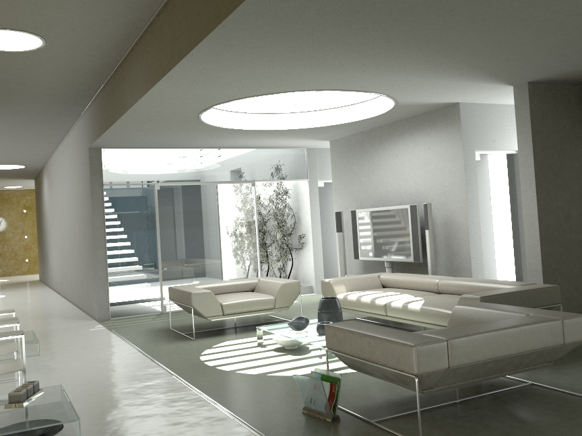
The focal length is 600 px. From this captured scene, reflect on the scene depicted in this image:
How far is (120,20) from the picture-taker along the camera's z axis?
548 cm

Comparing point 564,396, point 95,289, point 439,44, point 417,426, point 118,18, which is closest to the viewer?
point 417,426

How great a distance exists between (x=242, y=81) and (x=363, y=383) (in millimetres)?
2958

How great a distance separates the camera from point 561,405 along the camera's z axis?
4030mm

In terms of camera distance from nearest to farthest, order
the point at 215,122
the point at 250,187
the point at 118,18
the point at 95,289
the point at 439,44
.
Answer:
the point at 439,44
the point at 118,18
the point at 215,122
the point at 95,289
the point at 250,187

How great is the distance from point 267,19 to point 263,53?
0.80 m

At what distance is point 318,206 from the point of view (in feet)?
36.5

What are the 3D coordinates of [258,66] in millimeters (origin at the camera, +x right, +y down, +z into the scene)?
(-286, -1324, 5197)

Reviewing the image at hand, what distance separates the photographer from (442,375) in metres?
3.61

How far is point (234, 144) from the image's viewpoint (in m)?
9.93

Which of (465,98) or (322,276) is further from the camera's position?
(322,276)

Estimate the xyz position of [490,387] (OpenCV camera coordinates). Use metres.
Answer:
(1.49, 1.26, 4.53)

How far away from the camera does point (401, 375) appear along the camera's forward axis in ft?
12.0

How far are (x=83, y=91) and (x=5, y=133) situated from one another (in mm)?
3670

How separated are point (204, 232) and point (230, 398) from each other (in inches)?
222

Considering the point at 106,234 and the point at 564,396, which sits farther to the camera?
the point at 106,234

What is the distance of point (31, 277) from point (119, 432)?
18.7 meters

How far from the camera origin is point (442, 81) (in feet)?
20.5

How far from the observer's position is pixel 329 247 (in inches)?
449

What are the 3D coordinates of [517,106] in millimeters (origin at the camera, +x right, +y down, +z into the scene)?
(2528, -1245, 6722)

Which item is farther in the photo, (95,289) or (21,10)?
(95,289)

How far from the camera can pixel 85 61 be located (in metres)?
6.69

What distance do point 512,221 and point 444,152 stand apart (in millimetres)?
1344
